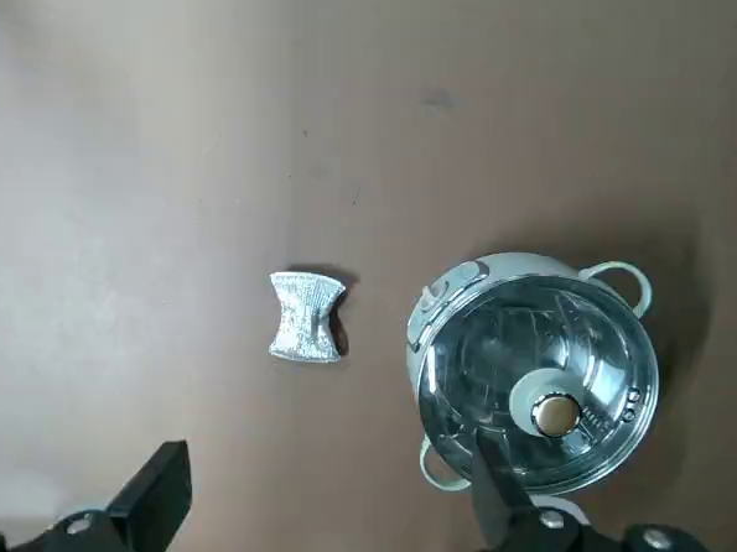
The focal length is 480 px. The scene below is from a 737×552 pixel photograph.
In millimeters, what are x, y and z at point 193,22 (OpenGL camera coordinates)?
(-205, 297, -557)

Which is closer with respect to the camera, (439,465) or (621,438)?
(621,438)

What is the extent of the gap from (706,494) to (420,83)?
2.143 ft

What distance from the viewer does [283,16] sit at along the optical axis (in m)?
0.55

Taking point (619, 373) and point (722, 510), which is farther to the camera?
point (722, 510)

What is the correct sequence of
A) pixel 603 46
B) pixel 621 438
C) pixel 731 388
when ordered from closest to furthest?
pixel 621 438, pixel 603 46, pixel 731 388

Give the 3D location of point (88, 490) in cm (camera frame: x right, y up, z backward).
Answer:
(-40.2, -30.9, -67.6)

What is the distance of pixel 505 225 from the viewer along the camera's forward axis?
1.922 ft

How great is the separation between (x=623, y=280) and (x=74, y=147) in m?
0.69

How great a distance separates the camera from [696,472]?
63.6 centimetres

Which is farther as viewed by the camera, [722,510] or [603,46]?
[722,510]

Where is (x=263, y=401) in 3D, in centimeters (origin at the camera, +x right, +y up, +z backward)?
(-14.2, -16.9, -64.1)

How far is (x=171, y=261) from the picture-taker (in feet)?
2.00

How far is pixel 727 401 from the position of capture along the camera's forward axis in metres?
0.62

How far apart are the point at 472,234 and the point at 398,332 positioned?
154 mm

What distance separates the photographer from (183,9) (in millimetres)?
555

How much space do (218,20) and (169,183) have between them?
0.20 m

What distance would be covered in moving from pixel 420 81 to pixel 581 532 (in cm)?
54.3

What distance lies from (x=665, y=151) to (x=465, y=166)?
234mm

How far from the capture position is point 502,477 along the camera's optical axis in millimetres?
114

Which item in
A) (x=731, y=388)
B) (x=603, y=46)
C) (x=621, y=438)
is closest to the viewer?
(x=621, y=438)

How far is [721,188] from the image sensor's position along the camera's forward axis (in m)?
0.57

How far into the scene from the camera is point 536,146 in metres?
0.57
